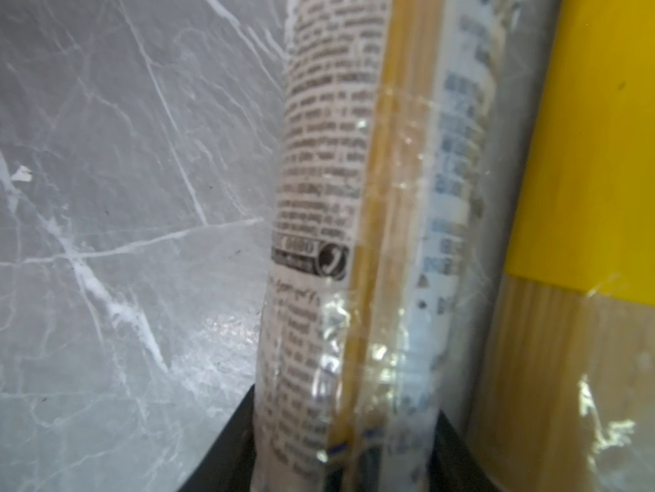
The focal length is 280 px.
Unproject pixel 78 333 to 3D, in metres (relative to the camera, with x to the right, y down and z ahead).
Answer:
(-0.092, 0.030, 0.110)

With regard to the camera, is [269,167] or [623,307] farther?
[269,167]

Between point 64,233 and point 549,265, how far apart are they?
162 mm

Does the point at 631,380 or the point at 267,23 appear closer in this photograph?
the point at 631,380

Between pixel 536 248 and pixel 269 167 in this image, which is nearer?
pixel 536 248

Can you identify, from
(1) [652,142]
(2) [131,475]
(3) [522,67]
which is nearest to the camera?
(1) [652,142]

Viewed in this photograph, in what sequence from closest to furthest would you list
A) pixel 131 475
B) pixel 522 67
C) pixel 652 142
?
pixel 652 142, pixel 522 67, pixel 131 475

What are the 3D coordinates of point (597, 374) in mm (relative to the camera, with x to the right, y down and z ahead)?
(66, 29, 65)

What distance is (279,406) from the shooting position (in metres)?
0.06

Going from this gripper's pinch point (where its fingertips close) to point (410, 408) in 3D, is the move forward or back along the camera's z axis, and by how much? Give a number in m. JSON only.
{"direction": "back", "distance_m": 0.037}

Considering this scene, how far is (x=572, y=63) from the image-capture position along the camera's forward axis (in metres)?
0.07

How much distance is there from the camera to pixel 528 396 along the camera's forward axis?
0.07 metres

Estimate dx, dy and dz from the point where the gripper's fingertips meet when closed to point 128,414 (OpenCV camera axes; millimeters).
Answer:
(-78, 11, 14)

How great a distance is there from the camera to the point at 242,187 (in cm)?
10.0

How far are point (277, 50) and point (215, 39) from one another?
22 mm

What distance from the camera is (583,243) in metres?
0.07

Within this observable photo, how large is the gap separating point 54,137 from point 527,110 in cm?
16.8

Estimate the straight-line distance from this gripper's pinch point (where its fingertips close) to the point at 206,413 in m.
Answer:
0.05

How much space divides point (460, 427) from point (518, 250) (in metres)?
0.06

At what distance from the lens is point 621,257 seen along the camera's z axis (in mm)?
62

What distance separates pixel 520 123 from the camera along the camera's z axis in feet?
0.29

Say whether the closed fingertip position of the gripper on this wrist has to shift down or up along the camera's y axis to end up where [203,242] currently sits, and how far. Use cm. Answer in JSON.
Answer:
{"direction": "up", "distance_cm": 4.9}

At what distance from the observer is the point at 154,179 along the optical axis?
10.3cm

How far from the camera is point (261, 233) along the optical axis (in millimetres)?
100

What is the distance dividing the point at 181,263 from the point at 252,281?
27 mm

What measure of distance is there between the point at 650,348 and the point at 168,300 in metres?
0.14

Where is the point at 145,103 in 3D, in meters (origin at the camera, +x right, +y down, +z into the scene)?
(-0.065, -0.048, 0.102)
